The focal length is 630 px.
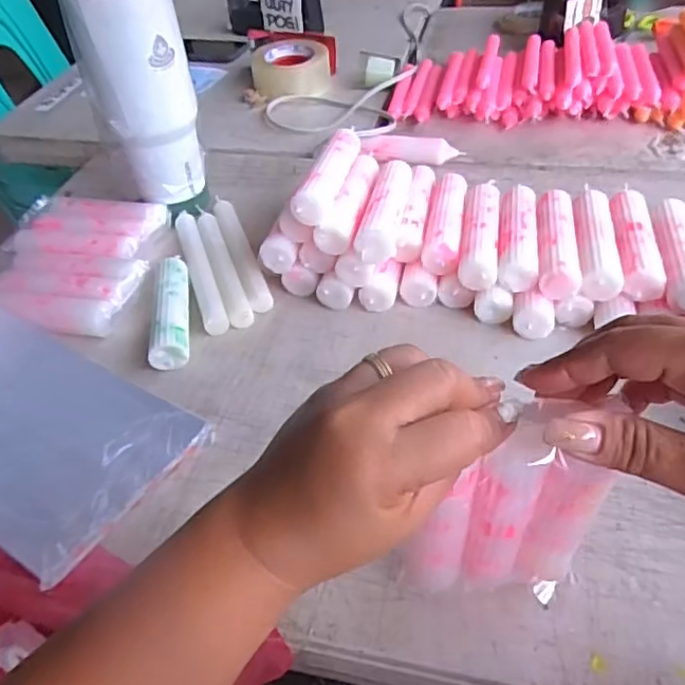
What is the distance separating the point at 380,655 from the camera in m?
0.372

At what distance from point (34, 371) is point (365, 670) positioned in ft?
1.214

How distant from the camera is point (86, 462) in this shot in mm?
471

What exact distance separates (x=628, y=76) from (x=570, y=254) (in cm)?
43.2

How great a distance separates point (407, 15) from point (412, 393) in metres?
1.157

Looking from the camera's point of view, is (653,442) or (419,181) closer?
(653,442)

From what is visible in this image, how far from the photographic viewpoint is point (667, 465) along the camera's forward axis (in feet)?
0.703

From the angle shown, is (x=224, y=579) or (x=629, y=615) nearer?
(x=224, y=579)

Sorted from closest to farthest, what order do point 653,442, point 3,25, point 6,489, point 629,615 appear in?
point 653,442, point 629,615, point 6,489, point 3,25

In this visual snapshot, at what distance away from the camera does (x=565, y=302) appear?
0.536m

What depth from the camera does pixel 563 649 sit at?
0.363 meters

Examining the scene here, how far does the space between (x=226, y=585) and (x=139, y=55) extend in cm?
52.8

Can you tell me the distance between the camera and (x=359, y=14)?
1.193 meters

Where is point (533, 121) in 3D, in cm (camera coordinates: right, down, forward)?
(25.4, -29.4, 84.0)

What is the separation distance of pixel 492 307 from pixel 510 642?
278 millimetres

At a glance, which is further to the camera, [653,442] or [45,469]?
[45,469]

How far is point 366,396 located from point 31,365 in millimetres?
422

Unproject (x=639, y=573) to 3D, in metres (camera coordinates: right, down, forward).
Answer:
(0.183, 0.142, 0.389)

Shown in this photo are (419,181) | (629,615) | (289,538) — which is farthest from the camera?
(419,181)

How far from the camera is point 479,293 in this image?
0.561 meters

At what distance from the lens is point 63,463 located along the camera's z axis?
47.2 cm

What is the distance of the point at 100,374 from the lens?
1.794ft

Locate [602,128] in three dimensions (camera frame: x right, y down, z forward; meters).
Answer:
(0.337, -0.278, 0.821)
